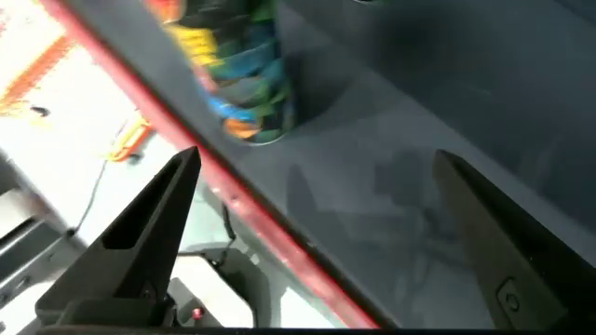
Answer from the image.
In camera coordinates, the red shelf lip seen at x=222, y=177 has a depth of 10.3 in.
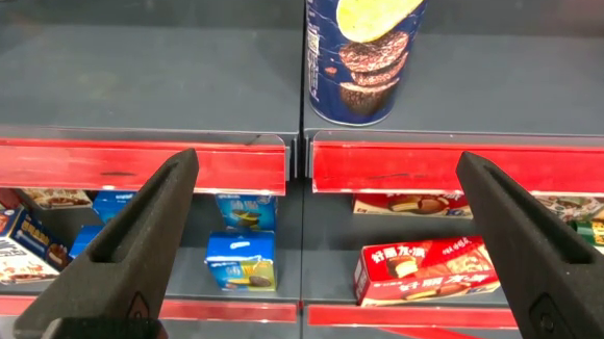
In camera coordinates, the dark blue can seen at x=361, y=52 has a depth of 8.4 in.
